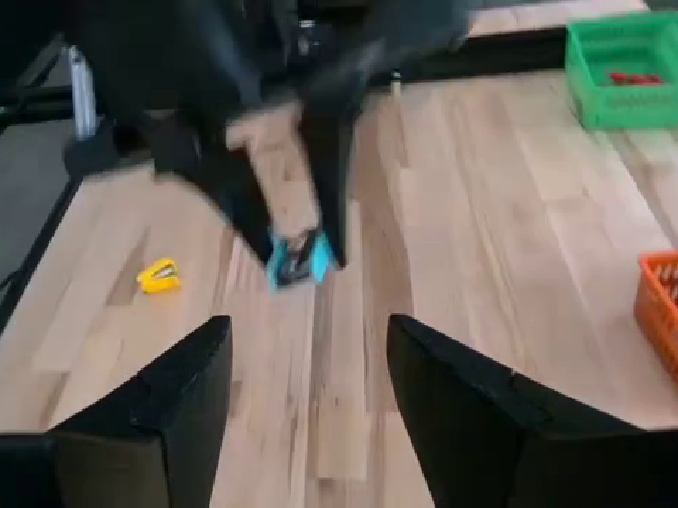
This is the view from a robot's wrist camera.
> After a 30 cm push forward along its pointing axis, is the end effector still shy of the orange basket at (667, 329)? (yes/no)
no
> What's the horizontal offset of the orange basket from the tool tip in this view? Roughly is fine.
My estimate is 26 cm right.
